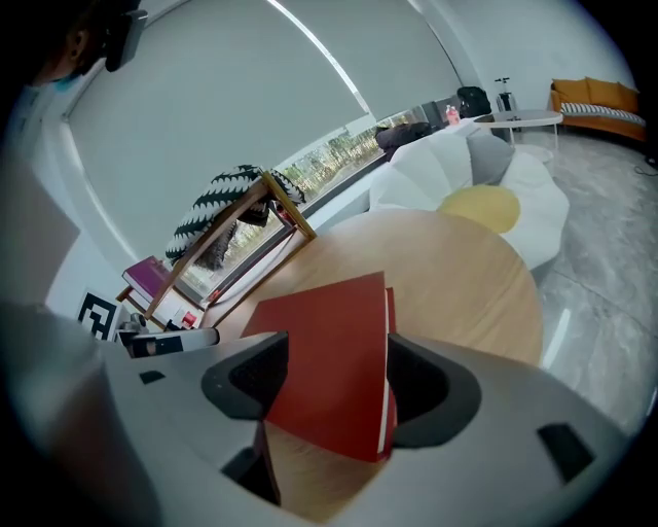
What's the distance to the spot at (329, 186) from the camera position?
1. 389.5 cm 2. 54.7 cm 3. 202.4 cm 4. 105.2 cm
4
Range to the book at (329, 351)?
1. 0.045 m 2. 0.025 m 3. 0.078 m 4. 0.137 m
4
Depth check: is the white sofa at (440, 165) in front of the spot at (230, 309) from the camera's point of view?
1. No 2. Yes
1
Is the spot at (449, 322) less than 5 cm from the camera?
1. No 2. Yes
1
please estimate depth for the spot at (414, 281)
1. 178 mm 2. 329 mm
1
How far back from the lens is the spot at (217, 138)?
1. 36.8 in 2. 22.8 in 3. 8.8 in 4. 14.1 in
2
